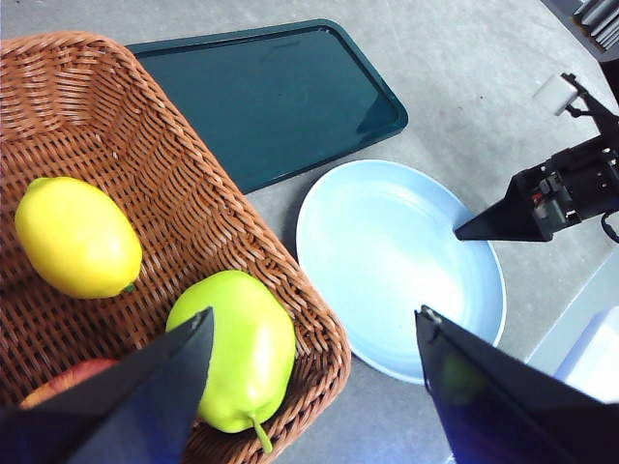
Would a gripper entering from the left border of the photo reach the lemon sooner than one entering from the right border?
Yes
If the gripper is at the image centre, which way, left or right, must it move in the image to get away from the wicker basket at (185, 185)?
Right
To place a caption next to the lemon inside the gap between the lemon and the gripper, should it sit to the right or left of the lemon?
Right
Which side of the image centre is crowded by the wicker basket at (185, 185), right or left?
Left
